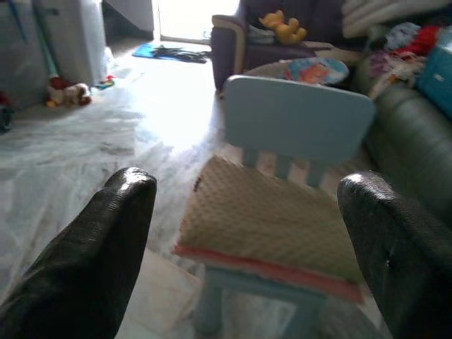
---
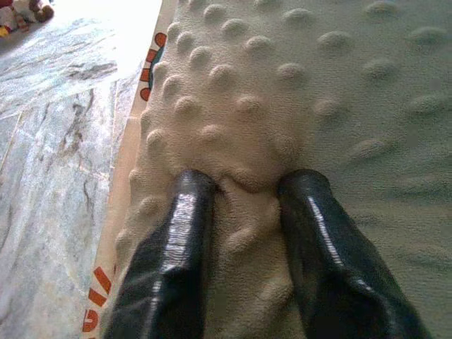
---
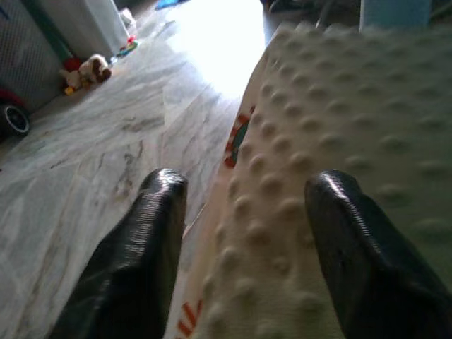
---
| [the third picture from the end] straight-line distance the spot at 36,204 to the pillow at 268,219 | 1.01m. |
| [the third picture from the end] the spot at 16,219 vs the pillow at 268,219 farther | The spot at 16,219. |
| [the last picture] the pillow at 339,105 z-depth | 0.15m. |
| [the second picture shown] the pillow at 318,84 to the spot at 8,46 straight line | 1.50m. |
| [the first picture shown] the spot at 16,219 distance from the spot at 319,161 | 1.12m. |
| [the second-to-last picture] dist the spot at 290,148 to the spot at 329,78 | 0.03m. |
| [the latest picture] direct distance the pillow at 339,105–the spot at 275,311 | 0.11m. |
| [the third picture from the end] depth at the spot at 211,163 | 0.77m. |
